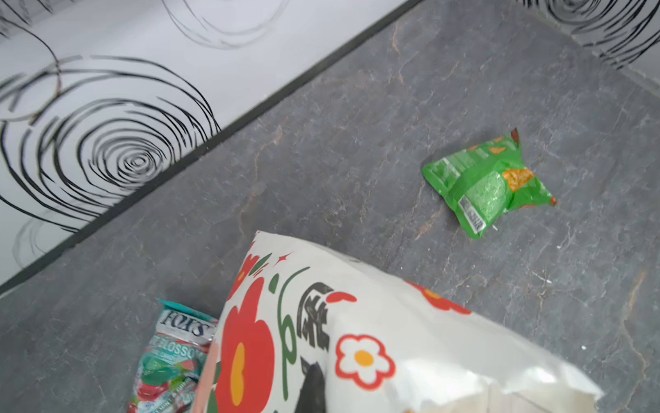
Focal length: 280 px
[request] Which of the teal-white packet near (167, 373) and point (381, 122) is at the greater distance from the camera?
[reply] point (381, 122)
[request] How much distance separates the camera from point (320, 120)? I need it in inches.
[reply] 19.1in
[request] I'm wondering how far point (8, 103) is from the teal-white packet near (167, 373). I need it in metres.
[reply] 0.352m
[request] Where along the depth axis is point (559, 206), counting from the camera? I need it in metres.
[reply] 0.397m
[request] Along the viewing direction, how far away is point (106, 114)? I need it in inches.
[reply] 15.6in
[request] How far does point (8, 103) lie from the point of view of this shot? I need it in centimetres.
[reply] 32.4cm
